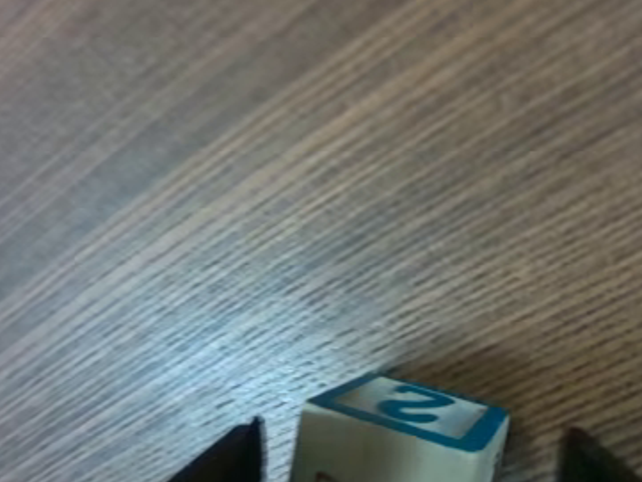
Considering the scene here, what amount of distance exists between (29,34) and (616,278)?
0.16 meters

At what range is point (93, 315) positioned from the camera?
0.16 m

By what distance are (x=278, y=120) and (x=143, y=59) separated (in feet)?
0.14

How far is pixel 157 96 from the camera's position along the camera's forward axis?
0.15 meters

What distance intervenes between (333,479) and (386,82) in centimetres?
7.7

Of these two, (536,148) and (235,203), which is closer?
(536,148)

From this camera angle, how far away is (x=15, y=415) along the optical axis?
16.8cm

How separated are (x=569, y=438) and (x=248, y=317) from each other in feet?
0.25

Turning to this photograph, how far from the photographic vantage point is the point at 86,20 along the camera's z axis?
162mm

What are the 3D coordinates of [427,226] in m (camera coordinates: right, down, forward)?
(0.022, -0.003, 0.115)

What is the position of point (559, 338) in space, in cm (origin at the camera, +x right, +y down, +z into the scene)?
(4.4, 1.8, 10.2)

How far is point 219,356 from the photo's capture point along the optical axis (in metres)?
0.14

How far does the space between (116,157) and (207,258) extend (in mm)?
38

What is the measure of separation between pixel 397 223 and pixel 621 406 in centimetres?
5.5

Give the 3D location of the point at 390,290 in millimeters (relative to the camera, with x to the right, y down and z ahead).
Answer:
(15, 10, 118)

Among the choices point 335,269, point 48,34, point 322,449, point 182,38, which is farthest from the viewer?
point 48,34

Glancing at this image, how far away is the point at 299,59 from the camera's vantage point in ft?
0.43

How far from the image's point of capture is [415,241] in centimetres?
11.6

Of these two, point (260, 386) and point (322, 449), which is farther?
point (260, 386)

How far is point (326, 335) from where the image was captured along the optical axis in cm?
12.5

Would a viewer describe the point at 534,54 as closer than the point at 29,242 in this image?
Yes

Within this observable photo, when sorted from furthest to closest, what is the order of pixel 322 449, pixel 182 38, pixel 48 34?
pixel 48 34 > pixel 182 38 > pixel 322 449

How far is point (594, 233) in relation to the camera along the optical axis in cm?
10.0
